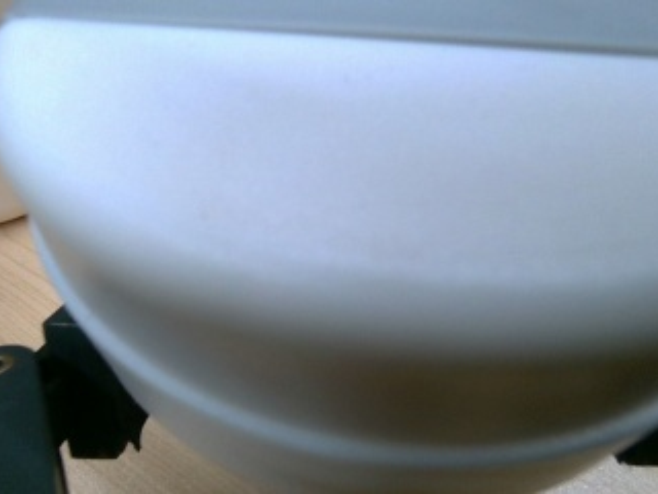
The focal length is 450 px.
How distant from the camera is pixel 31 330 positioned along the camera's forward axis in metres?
0.148

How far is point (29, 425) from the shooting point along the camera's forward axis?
5.2 cm

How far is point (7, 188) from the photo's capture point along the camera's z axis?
6.56 inches

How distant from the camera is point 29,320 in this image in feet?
0.492

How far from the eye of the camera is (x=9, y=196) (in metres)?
0.169

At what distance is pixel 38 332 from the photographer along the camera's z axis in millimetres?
147
